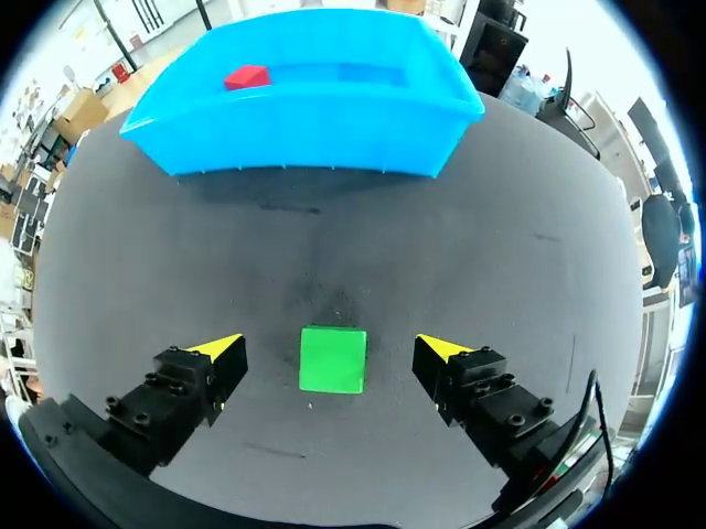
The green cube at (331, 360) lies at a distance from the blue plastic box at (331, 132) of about 11.5 cm.
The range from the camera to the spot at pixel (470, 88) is 8.1 cm.
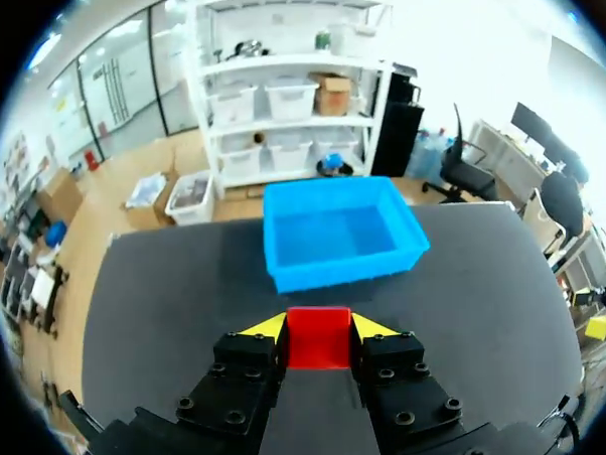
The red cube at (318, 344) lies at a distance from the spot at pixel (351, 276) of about 19.9 cm.
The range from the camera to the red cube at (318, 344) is 10.4 cm.
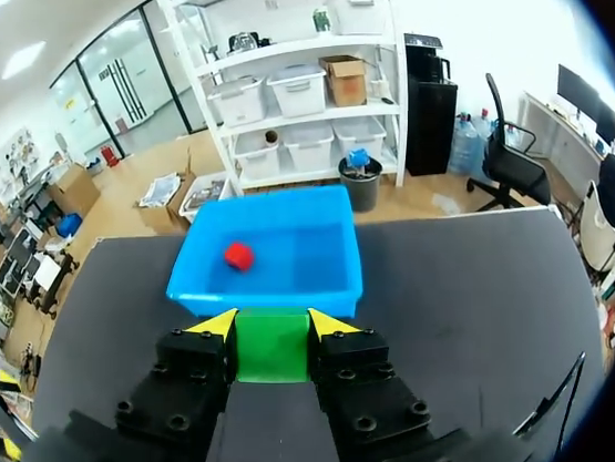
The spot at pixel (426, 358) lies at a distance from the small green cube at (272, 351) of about 21.0 cm.
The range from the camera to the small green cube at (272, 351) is 10.0 cm.
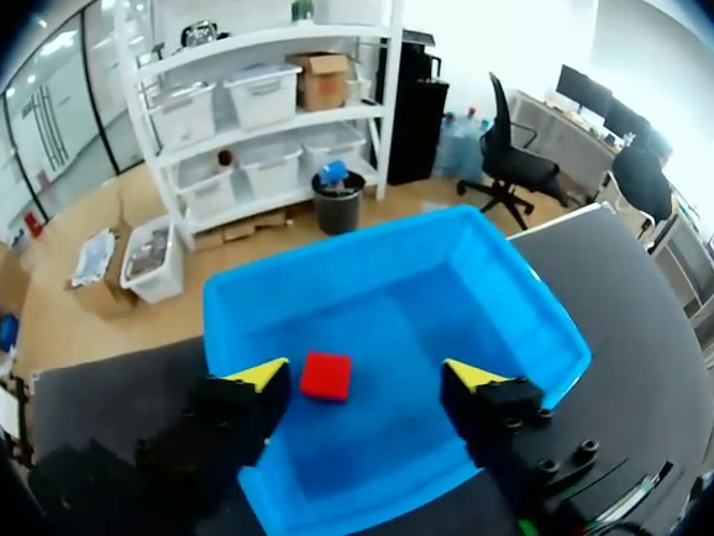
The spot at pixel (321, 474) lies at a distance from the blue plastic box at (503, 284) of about 20.5 cm.
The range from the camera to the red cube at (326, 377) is 15.9 cm.
